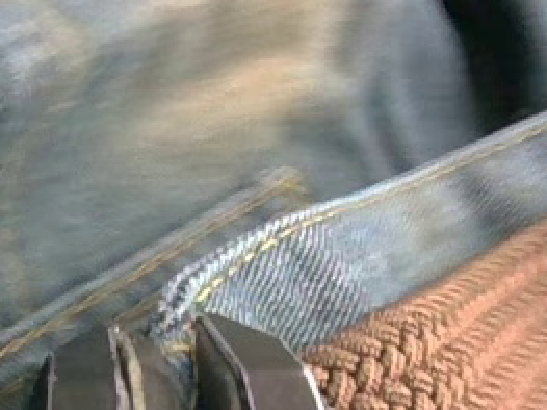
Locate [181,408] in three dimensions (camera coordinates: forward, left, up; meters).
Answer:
(0.077, 0.009, -0.019)

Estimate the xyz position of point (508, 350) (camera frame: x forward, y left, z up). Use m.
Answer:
(0.117, -0.032, -0.020)

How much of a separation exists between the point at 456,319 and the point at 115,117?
57 millimetres

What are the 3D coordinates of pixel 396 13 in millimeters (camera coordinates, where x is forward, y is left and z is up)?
(168, -22, 36)

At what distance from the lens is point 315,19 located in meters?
0.16

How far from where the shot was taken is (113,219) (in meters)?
0.12

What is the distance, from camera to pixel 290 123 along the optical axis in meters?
0.15

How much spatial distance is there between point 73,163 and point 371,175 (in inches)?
2.30

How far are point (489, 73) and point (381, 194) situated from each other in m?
0.07

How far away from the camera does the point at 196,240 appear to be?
12.7 centimetres

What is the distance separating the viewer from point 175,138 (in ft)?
0.44

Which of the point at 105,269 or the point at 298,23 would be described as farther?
the point at 298,23

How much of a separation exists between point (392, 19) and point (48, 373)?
116mm

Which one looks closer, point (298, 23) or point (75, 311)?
point (75, 311)

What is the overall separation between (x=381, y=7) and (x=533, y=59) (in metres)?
0.04

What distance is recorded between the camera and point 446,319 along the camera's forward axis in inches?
4.44

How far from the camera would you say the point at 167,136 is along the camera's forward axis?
0.13m

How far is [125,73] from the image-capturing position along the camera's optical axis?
12.5cm

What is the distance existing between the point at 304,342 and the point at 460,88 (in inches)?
3.45

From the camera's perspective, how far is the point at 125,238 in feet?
0.40
